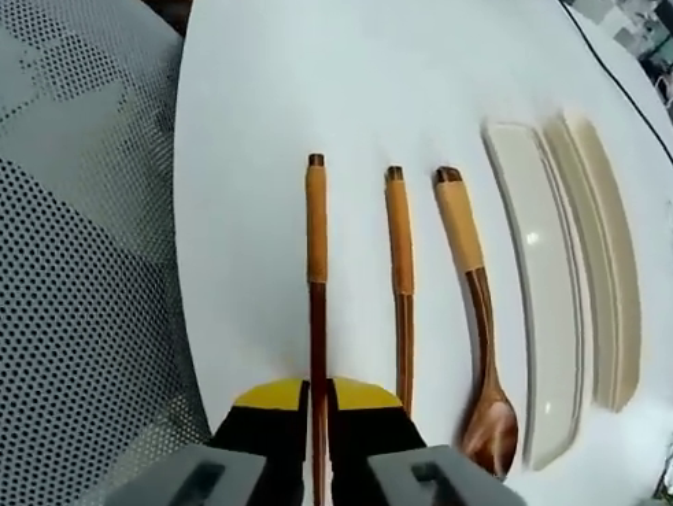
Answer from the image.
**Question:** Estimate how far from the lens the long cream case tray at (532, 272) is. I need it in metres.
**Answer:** ~0.144 metres

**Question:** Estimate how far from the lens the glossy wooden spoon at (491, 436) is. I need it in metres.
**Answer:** ~0.116 metres

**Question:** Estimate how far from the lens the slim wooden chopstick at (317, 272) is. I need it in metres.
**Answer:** ~0.131 metres

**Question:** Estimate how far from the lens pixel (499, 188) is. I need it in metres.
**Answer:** ~0.152 metres

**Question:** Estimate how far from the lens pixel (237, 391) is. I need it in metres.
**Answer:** ~0.118 metres

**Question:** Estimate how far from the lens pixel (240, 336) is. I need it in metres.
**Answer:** ~0.122 metres

